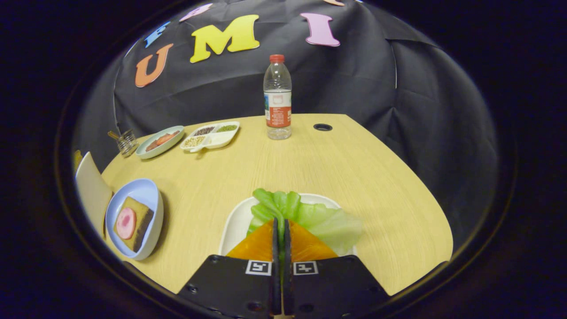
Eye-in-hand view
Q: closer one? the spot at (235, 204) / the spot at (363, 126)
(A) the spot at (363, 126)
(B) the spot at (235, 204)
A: (B) the spot at (235, 204)
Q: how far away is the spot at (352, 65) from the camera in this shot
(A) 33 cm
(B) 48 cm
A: (B) 48 cm
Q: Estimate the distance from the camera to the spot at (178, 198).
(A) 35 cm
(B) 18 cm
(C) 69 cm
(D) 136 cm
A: (B) 18 cm
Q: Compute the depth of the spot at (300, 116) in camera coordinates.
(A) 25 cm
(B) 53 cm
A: (B) 53 cm
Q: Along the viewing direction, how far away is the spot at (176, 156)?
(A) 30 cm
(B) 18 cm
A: (A) 30 cm
